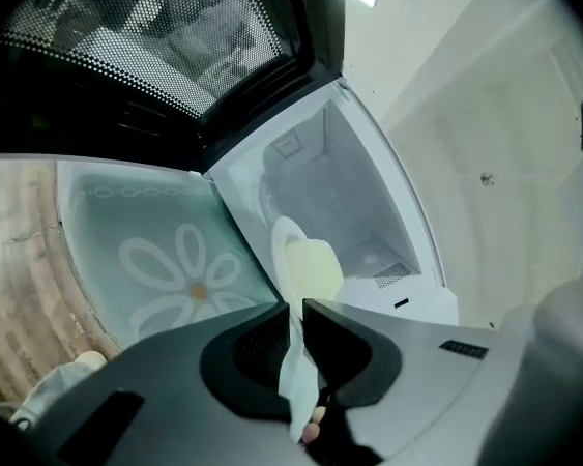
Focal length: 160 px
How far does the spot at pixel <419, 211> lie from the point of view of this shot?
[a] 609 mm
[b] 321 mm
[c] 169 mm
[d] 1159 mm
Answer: c
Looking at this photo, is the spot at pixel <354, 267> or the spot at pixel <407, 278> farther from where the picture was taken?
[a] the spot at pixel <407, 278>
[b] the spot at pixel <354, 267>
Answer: b
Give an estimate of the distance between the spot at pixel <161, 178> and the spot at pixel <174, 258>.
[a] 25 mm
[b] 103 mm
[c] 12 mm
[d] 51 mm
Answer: b
